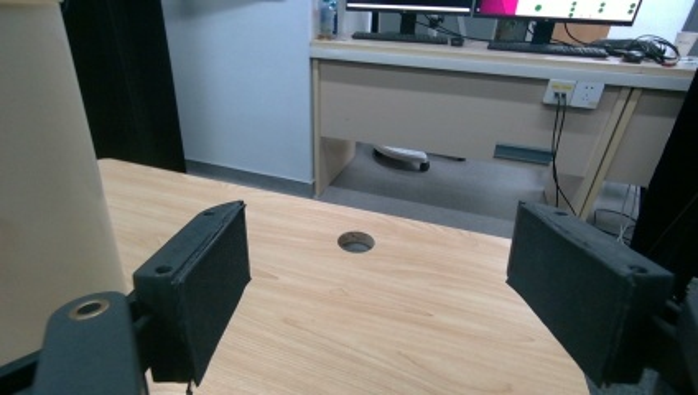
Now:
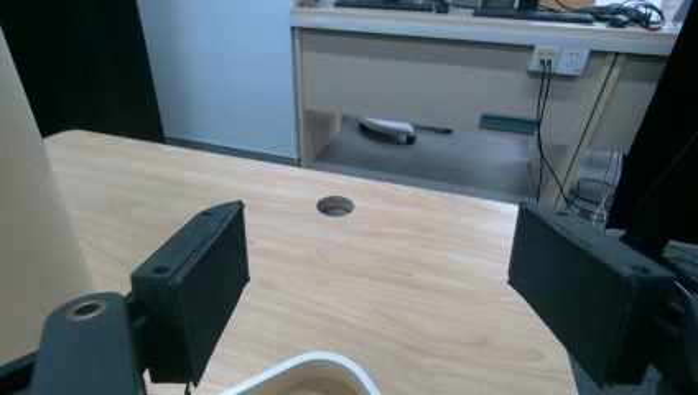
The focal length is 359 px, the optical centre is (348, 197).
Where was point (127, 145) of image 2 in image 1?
[155, 175]
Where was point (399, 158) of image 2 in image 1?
[412, 185]
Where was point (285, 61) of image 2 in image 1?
[303, 90]
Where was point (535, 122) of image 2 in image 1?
[550, 153]
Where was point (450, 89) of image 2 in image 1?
[464, 119]
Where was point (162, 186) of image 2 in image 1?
[188, 218]
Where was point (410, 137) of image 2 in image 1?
[424, 164]
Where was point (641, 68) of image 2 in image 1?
[657, 102]
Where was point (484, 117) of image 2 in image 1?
[499, 147]
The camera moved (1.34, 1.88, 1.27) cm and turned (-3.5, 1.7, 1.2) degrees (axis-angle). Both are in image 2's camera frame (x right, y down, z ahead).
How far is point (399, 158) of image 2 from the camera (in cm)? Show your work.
In image 1: (412, 185)
Lens distortion: small
Without the rotation = (412, 185) rotated by (3.5, -1.7, -1.2) degrees = (401, 162)
Parallax in y = 162 − 158 = 4 px, too small to triangulate
Depth ≈ 192.5 cm
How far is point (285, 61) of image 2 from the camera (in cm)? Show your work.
In image 1: (303, 90)
Lens distortion: small
Without the rotation = (303, 90) rotated by (3.5, -1.7, -1.2) degrees = (289, 66)
Parallax in y = 66 − 61 = 5 px, too small to triangulate
Depth ≈ 151.9 cm
